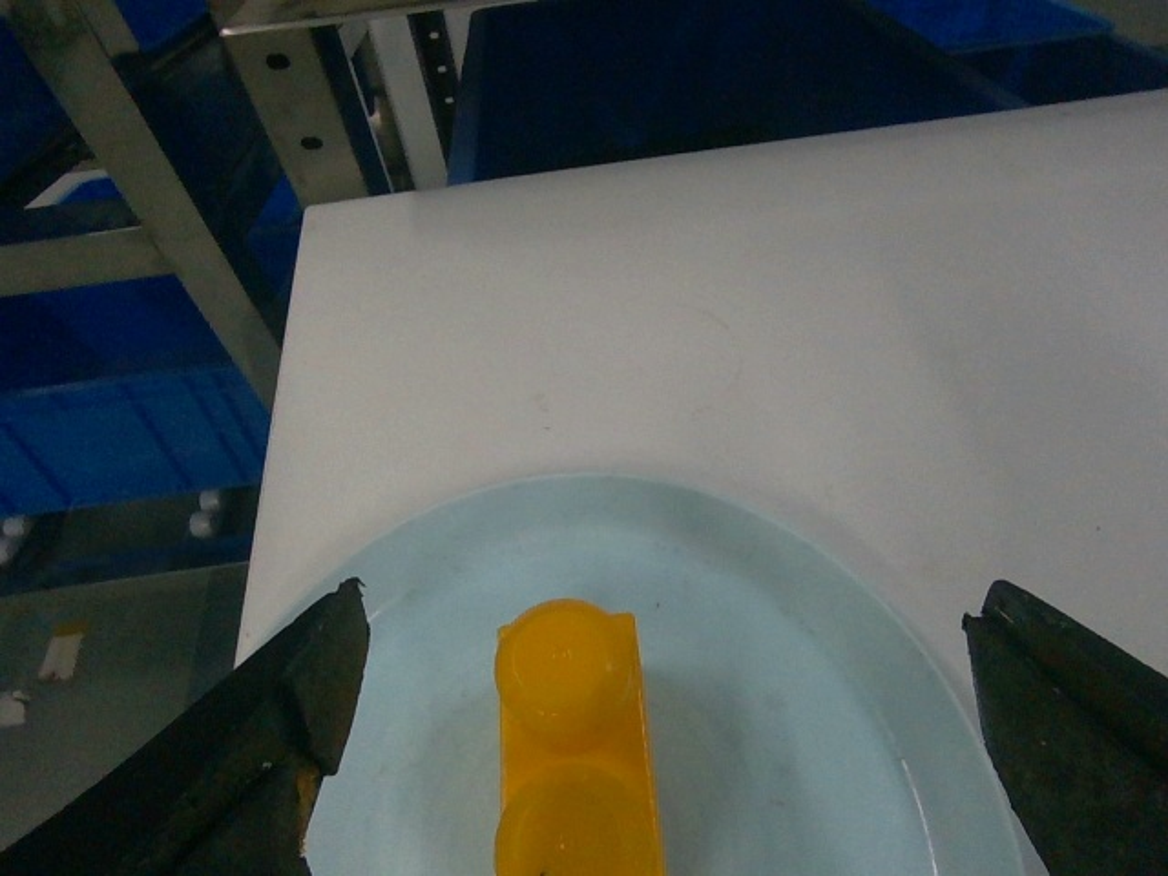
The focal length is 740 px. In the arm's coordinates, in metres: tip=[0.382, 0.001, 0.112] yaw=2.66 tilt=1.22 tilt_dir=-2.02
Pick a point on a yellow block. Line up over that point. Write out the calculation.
Yellow block: pixel (570, 741)
Going straight down, the gripper lands at: (673, 804)
Offset right in the picture ≈ -0.017 m
Offset up in the picture ≈ -0.001 m
Picture right, in the arm's axes = (cos(yaw), sin(yaw)) = (cos(2.66), sin(2.66)) = (-0.886, 0.463)
Picture up, in the arm's axes = (-sin(yaw), cos(yaw)) = (-0.463, -0.886)
Move = offset right · picture right + offset up · picture up = -0.017 · (-0.886, 0.463) + (-0.001) · (-0.463, -0.886) = (0.016, -0.007) m
Goal = tip + move = (0.382, 0.001) + (0.016, -0.007) = (0.398, -0.006) m
Length of the move = √(0.016² + (-0.007)²) = 0.017 m
Lined up to begin with (within 0.02 m)? 0.017 < 0.02, so yes
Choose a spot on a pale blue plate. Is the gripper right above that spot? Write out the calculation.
Pale blue plate: pixel (769, 621)
Going straight down, the gripper lands at: (673, 804)
Offset right in the picture ≈ 0.030 m
Offset up in the picture ≈ 0.045 m
Picture right, in the arm's axes = (cos(yaw), sin(yaw)) = (cos(2.66), sin(2.66)) = (-0.886, 0.463)
Picture up, in the arm's axes = (-sin(yaw), cos(yaw)) = (-0.463, -0.886)
Move = offset right · picture right + offset up · picture up = 0.030 · (-0.886, 0.463) + 0.045 · (-0.463, -0.886) = (-0.047, -0.026) m
Goal = tip + move = (0.382, 0.001) + (-0.047, -0.026) = (0.335, -0.025) m
Length of the move = √((-0.047)² + (-0.026)²) = 0.054 m
Lined up (within 0.02 m)? 0.054 ≥ 0.02, so no
